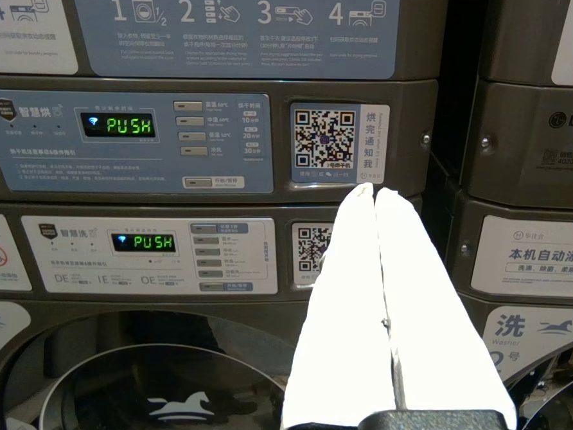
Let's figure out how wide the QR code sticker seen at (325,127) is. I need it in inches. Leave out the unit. 2.4
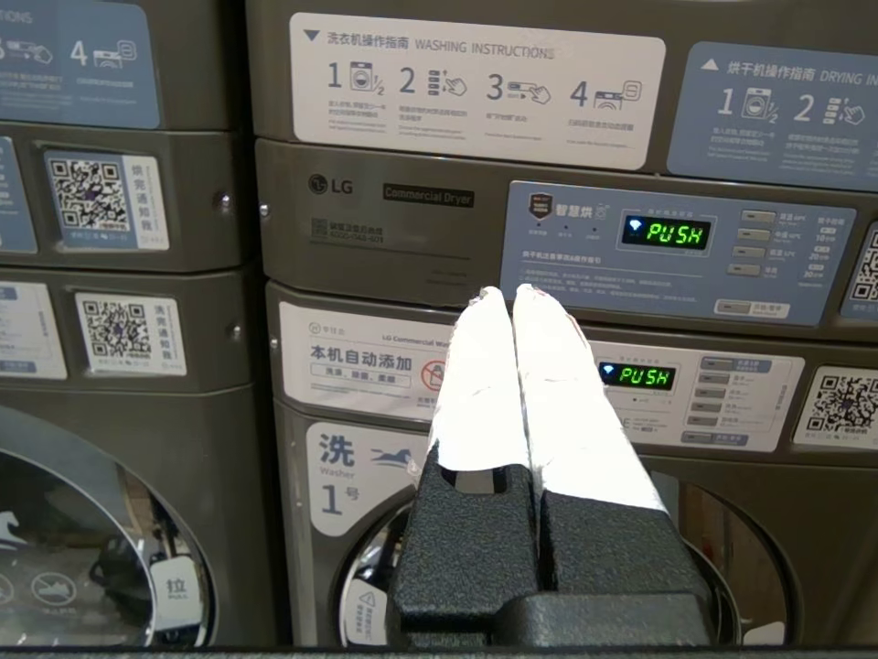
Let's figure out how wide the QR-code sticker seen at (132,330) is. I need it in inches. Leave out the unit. 3.8
